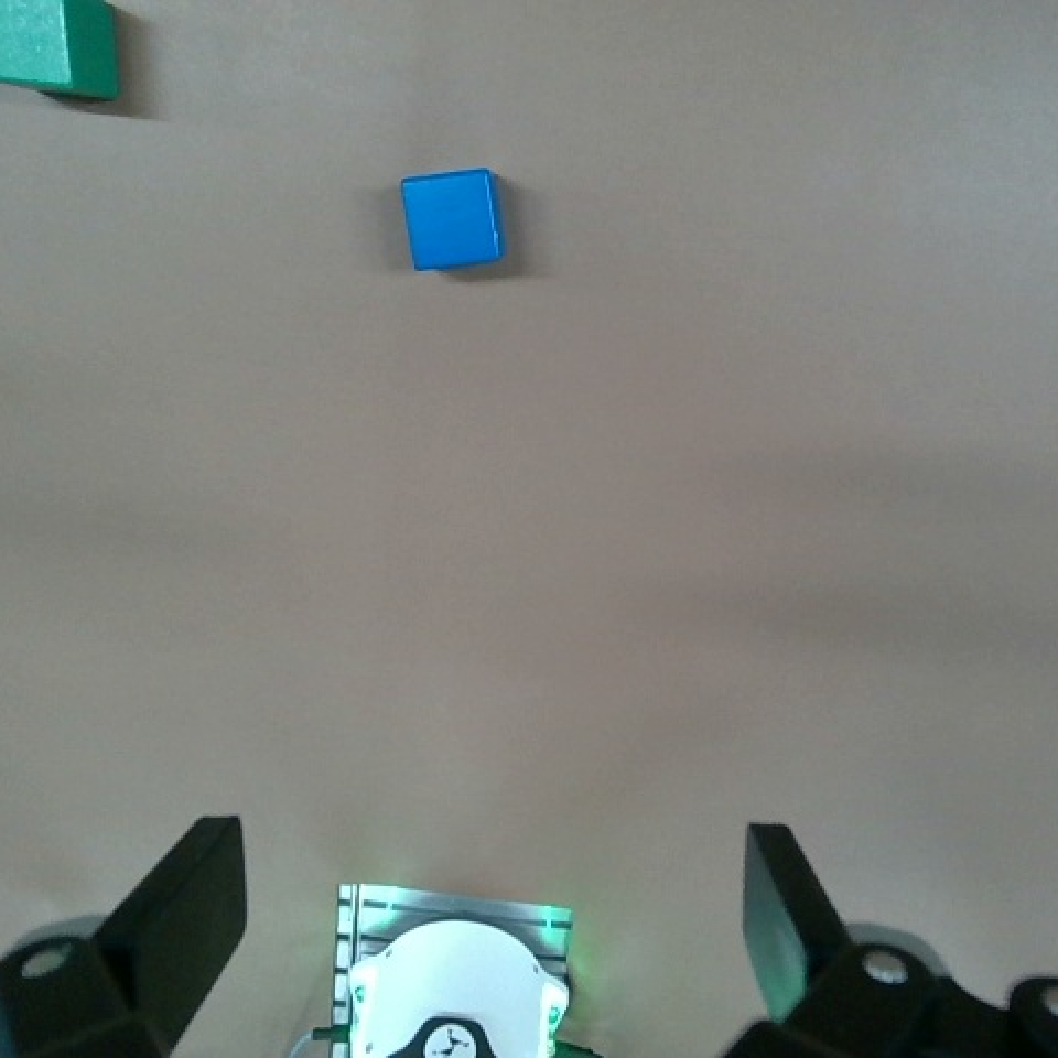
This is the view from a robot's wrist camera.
To keep the green cube at 54,45 from colliding with the blue cube at 450,208, which sideways direction in the image should it not be moved, left or right? -> right
Turning the picture a quarter turn clockwise, is the blue cube at 450,208 then above or below the green cube at 54,45? -> below
Rotating the picture 90 degrees counterclockwise, which would sit farther left, the green cube at 54,45 or the blue cube at 450,208? -> the green cube
